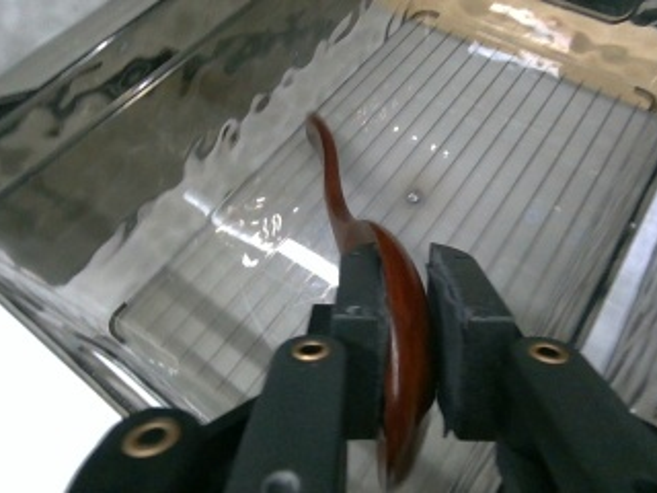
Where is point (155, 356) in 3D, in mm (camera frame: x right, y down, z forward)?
(-70, 44, 185)

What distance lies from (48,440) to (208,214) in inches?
4.26

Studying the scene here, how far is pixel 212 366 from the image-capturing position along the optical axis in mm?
179

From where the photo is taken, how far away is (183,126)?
6.81 inches

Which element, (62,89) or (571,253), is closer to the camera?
(62,89)

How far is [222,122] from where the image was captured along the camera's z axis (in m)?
0.19

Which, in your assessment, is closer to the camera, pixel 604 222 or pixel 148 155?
pixel 148 155

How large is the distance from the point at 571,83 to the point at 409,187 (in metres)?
0.11

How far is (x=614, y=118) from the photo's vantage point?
216mm

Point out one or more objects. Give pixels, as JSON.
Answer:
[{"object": "brown wooden spoon", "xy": [391, 309]}]

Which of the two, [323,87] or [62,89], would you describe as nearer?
[62,89]

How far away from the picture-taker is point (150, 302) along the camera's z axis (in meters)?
0.20

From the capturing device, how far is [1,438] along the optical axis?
0.18m

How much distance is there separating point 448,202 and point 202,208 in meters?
0.11

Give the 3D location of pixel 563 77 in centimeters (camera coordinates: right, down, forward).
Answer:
(12.9, -9.3, 23.5)

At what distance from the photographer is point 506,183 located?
0.673 ft

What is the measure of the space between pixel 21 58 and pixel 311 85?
0.615ft

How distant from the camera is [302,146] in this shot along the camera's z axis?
0.750 feet
